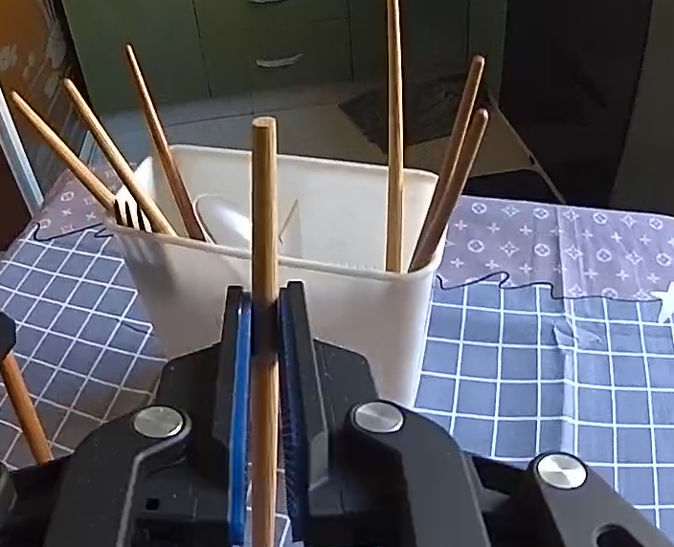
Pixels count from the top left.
estimated 3D distance, the spot at pixel column 644, row 170 to the spot at pixel column 629, row 279 - 0.776 m
the spot at pixel column 345, row 382 depth - 0.099 m
the spot at pixel column 298, row 151–the spot at pixel column 238, row 39 distance - 0.402 m
nearest to cam (the spot at pixel column 628, row 434|the spot at pixel column 644, row 170) - the spot at pixel column 628, row 434
the spot at pixel column 298, row 151 depth (from camera) - 1.782 m
distance from camera to the spot at pixel column 238, row 39 - 1.719 m
